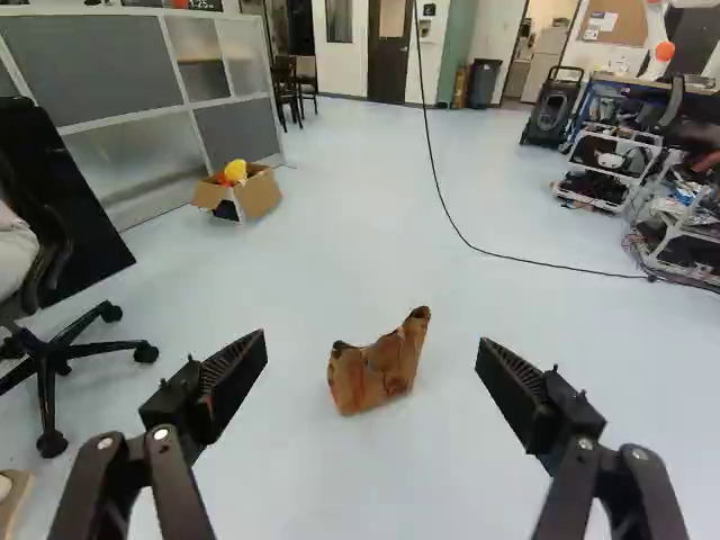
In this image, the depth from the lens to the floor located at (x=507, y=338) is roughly 4.0 feet.
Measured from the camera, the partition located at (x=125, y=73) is 5.0 feet away.
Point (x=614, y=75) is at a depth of 9.9 feet.
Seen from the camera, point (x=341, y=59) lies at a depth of 22.6 feet.
